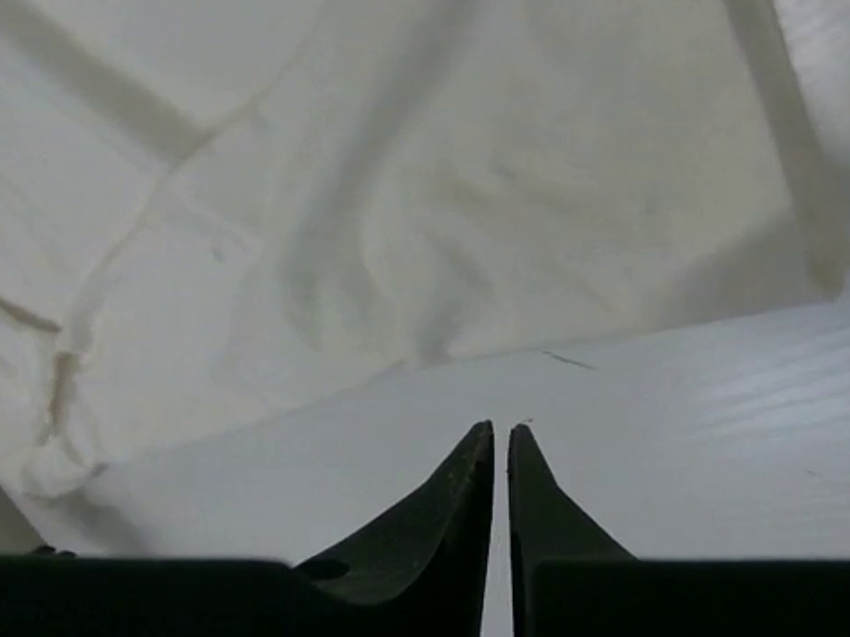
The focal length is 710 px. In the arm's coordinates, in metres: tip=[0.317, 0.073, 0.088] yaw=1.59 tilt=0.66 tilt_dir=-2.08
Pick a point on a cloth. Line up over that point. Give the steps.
Cloth: at (262, 168)
Where the gripper would land: (645, 310)
Offset right in the image ≈ -0.149 m
Offset up in the image ≈ 0.016 m
Image right, in the arm's axes = (cos(yaw), sin(yaw)) = (cos(1.59), sin(1.59)) = (-0.019, 1.000)
Image up, in the arm's axes = (-sin(yaw), cos(yaw)) = (-1.000, -0.019)
Move = offset right · image right + offset up · image up = -0.149 · (-0.019, 1.000) + 0.016 · (-1.000, -0.019) = (-0.013, -0.149) m
Goal = tip + move = (0.317, 0.073) + (-0.013, -0.149) = (0.304, -0.076) m
Length of the move = √((-0.013)² + (-0.149)²) = 0.150 m
Lined up before moving (within 0.02 m)? 0.150 ≥ 0.02, so no
